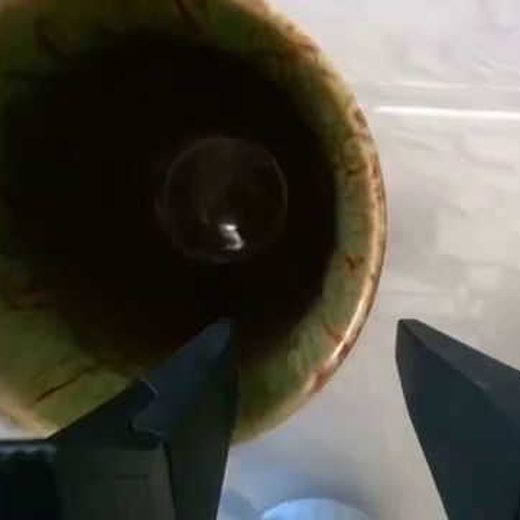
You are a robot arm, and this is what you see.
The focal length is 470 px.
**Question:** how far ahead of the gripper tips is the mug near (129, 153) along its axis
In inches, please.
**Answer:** 2.5 inches

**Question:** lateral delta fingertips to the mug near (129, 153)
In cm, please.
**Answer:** Left by 6.2 centimetres

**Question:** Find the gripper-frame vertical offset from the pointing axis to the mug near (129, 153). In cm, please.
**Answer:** Up by 3.4 centimetres

